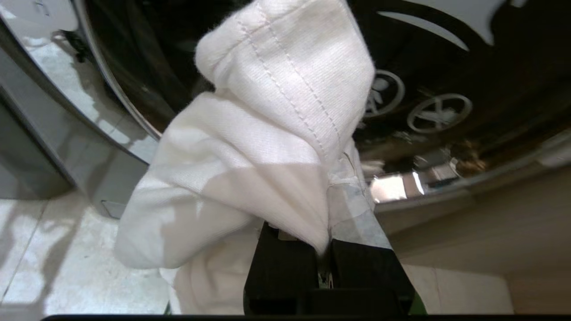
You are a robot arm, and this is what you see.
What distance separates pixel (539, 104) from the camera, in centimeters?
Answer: 26.0
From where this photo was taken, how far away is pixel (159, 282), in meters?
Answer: 0.603
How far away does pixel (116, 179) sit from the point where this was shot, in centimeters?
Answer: 40.9
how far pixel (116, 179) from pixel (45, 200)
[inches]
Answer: 13.0
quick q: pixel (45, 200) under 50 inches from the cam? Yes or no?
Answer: Yes.
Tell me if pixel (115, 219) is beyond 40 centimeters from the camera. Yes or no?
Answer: Yes.
